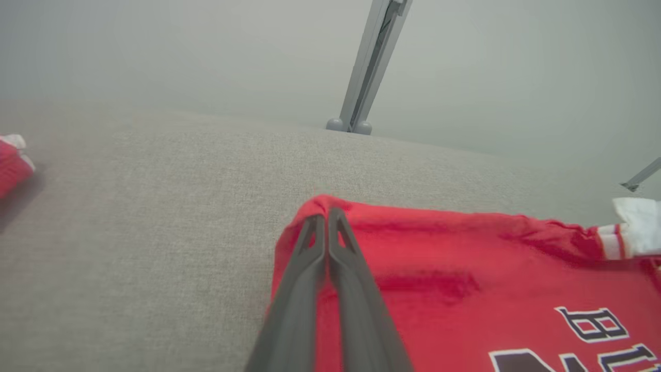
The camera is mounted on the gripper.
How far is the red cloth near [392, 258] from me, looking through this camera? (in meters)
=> about 0.171 meters
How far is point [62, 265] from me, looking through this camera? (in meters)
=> about 0.140 meters
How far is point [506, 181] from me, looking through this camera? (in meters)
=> about 0.340 meters
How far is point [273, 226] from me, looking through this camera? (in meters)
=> about 0.192 meters
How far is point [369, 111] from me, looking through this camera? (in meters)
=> about 0.628 meters
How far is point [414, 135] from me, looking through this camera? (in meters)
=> about 0.683 meters
